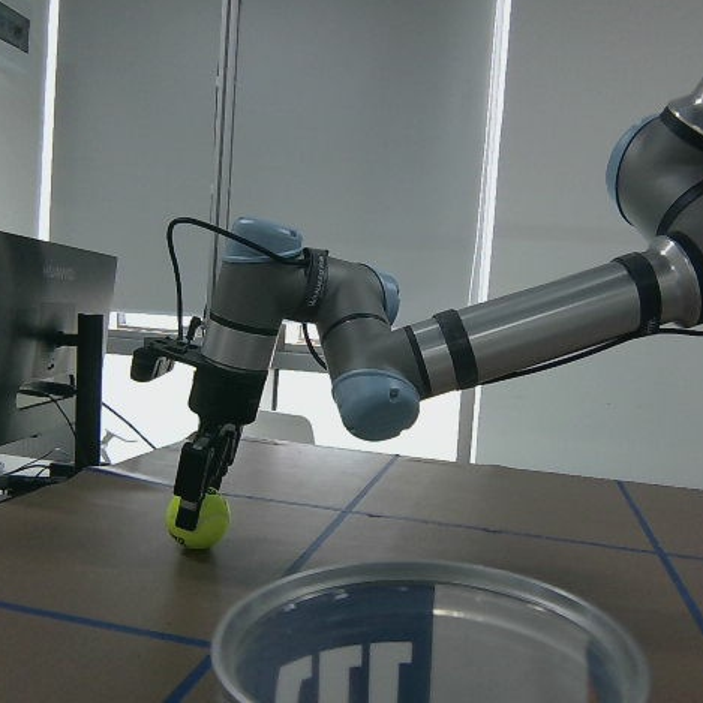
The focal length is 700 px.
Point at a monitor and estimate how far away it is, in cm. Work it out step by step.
Pixel: (24, 302)
Endpoints: (10, 442), (34, 238)
Span in the image = √((34 − 10)² + (442 − 238)²) = 205 px
Real span ≈ 31.5 cm
Distance = focal length × real span ÷ span in the image = 700 × 31.5 ÷ 205 = 107.6 cm
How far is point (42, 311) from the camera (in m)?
1.112
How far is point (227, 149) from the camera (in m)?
1.409
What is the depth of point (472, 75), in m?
2.531
